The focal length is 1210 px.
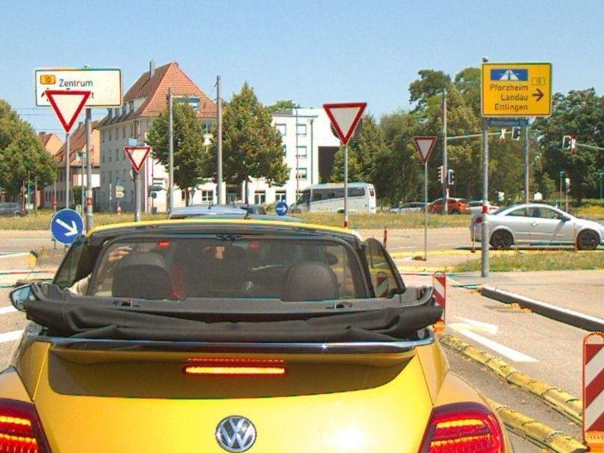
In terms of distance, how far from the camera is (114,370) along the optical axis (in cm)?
345

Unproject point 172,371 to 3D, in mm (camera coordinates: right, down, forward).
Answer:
(-375, 400, 3489)

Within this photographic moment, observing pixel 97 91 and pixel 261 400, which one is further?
pixel 97 91

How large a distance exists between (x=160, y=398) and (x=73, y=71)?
22.5 meters

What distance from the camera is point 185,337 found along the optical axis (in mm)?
3598

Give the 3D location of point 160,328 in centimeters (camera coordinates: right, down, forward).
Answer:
(-43, 30, 364)

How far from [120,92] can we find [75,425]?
22.5m

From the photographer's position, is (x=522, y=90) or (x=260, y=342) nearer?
(x=260, y=342)

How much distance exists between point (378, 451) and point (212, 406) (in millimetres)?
473

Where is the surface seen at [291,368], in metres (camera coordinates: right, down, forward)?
(-0.03, 0.39, 3.50)

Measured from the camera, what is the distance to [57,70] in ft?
82.4

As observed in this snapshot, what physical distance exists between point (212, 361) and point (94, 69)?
2243 centimetres

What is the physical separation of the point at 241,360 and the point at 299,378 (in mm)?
189

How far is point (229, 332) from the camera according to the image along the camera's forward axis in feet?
11.9

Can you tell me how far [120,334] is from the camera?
3.65 m

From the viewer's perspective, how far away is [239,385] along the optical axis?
3.42m

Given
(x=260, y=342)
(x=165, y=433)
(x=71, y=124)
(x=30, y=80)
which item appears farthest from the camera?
(x=30, y=80)

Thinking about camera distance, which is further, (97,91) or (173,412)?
(97,91)

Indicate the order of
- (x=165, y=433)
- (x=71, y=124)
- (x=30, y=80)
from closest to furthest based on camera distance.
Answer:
(x=165, y=433) < (x=71, y=124) < (x=30, y=80)

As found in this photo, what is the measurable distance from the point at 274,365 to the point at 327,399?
0.60ft

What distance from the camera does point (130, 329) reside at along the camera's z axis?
3637mm

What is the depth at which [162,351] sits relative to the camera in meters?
3.37

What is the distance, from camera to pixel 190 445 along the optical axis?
3264mm
